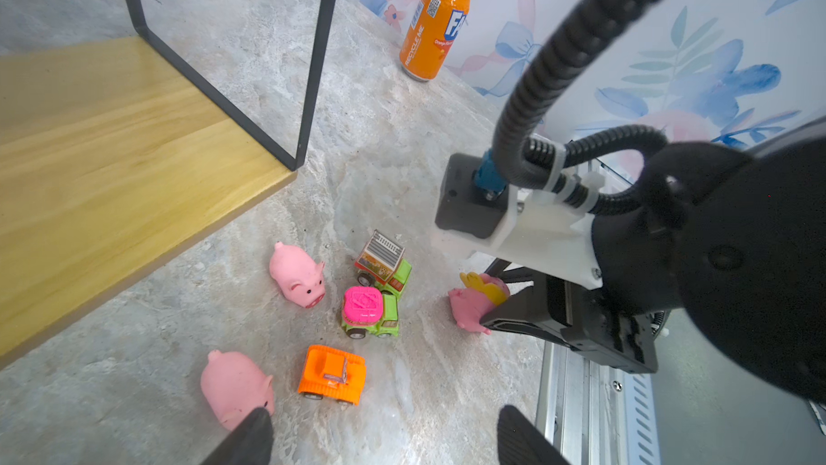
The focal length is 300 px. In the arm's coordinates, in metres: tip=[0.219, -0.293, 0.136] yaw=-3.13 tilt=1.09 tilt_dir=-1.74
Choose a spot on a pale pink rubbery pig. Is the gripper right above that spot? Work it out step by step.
Pale pink rubbery pig: pixel (236, 385)
Spot straight below the gripper: (314, 446)
Gap right in the picture ≈ -0.052 m
Gap up in the picture ≈ 0.027 m
Picture right, in the arm's axes = (cos(yaw), sin(yaw)) = (cos(-3.13), sin(-3.13)) = (-1.000, -0.012)
Picture up, in the arm's axes = (-sin(yaw), cos(yaw)) = (0.012, -1.000)
Move = gap right * picture right + gap up * picture up = -0.052 * (-1.000, -0.012) + 0.027 * (0.012, -1.000) = (0.052, -0.026) m
New position = tip + move = (0.219, -0.293) + (0.052, -0.026) = (0.271, -0.319) m
Length of the move = sqrt(0.052^2 + (-0.026)^2) = 0.058 m
Lined up (within 0.02 m)? 0.058 >= 0.02, so no
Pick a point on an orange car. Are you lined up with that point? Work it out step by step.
Orange car: pixel (333, 377)
Spot straight below the gripper: (314, 446)
Gap right in the picture ≈ 0.003 m
Gap up in the picture ≈ 0.034 m
Picture right, in the arm's axes = (cos(yaw), sin(yaw)) = (cos(-3.13), sin(-3.13)) = (-1.000, -0.012)
Picture up, in the arm's axes = (-sin(yaw), cos(yaw)) = (0.012, -1.000)
Move = gap right * picture right + gap up * picture up = 0.003 * (-1.000, -0.012) + 0.034 * (0.012, -1.000) = (-0.003, -0.034) m
New position = tip + move = (0.219, -0.293) + (-0.003, -0.034) = (0.216, -0.327) m
Length of the move = sqrt((-0.003)^2 + (-0.034)^2) = 0.034 m
Lined up (within 0.02 m)? 0.034 >= 0.02, so no
